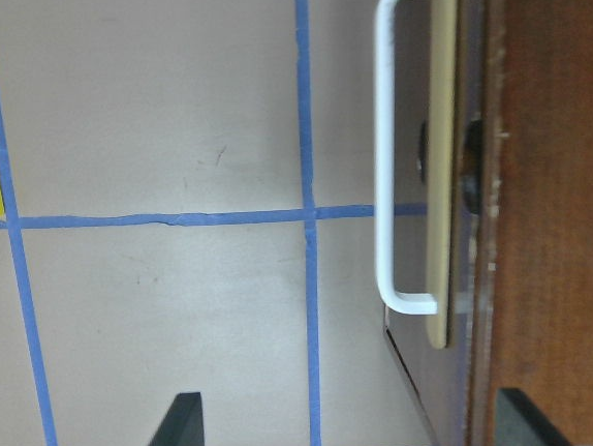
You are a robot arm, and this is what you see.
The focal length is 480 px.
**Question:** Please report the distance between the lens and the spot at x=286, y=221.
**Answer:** 0.405 m

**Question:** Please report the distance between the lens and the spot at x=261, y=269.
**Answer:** 0.414 m

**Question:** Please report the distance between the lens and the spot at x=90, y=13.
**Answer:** 0.366 m

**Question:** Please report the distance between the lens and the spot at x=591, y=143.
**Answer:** 0.182 m

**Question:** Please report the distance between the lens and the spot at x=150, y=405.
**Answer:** 0.440 m

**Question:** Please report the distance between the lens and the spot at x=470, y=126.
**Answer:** 0.199 m

